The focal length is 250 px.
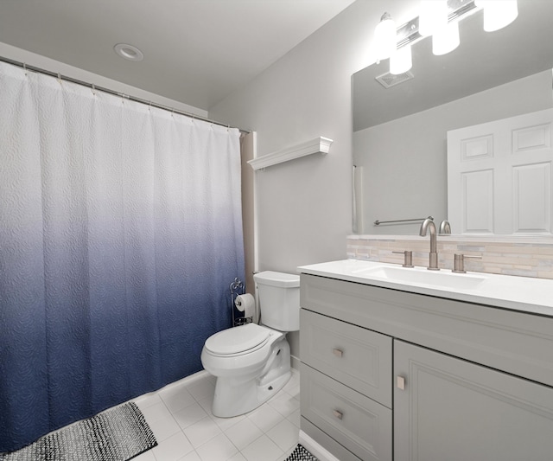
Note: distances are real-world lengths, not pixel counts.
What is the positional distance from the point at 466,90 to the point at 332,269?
101cm

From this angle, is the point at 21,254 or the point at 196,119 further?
the point at 196,119

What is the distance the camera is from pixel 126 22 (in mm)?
1582

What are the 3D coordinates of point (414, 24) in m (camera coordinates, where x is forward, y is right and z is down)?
(1.25, 0.69, -1.02)

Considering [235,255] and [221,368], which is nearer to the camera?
[221,368]

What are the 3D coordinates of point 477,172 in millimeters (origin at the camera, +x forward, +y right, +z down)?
(1093, 874, -252)

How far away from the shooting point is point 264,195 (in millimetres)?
2135

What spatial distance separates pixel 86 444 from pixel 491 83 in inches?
101

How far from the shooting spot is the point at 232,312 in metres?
2.10

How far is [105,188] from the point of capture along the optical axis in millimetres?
1520

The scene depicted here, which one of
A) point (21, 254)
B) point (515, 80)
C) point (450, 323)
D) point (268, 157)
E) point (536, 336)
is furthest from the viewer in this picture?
point (268, 157)

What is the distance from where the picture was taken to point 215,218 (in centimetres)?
199

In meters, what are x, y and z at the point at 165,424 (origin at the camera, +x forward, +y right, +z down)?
(1.42, -0.63, 1.10)

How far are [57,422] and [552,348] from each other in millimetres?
2149

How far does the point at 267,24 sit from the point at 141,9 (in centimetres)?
76

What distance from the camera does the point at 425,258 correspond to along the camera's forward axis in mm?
1253

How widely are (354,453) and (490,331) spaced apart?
76 cm

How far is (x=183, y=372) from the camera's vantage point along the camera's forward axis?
183cm

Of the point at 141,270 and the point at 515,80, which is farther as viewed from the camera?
the point at 141,270

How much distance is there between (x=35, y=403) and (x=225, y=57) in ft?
8.08

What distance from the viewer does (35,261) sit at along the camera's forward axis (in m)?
1.29

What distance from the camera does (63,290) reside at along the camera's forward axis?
1.38m

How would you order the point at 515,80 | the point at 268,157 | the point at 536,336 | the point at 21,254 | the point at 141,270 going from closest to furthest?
the point at 536,336
the point at 515,80
the point at 21,254
the point at 141,270
the point at 268,157
